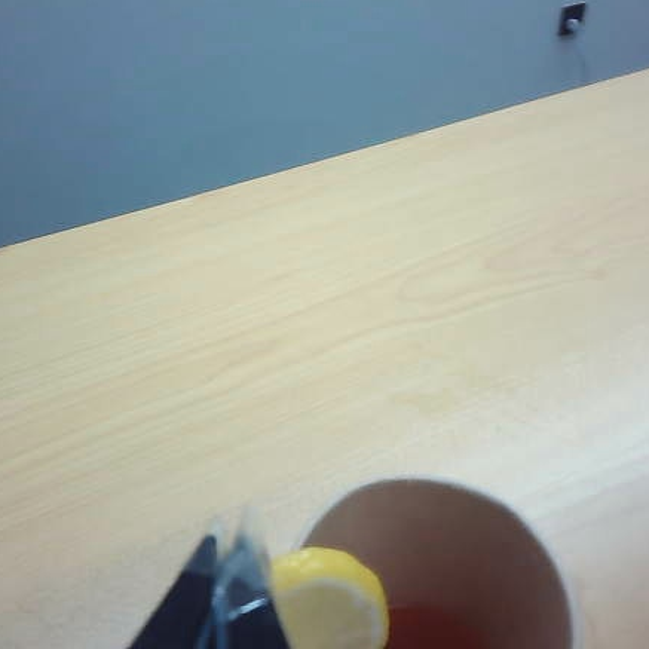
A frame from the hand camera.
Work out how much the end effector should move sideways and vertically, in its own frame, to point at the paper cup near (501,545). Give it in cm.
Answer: 7.0 cm to the right; 8.0 cm down
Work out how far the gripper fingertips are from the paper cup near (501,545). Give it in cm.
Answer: 12.9 cm
